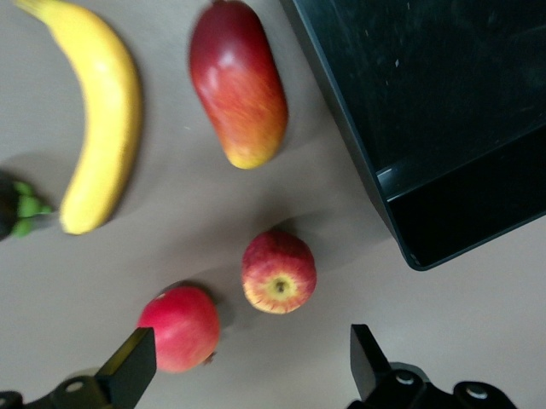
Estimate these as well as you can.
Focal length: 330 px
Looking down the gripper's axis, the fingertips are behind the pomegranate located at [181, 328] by 13.0 centimeters.
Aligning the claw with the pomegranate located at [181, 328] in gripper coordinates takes 7.5 centimeters to the left and 5.9 centimeters down.
